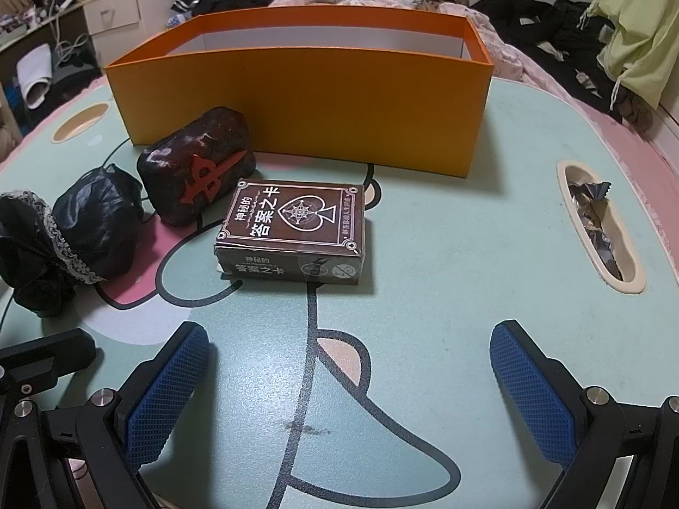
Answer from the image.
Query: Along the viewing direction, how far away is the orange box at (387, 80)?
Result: Close to 154 mm.
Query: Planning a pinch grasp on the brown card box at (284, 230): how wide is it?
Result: Somewhere near 59 mm.
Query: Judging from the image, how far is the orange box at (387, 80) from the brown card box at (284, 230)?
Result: They're about 91 mm apart.
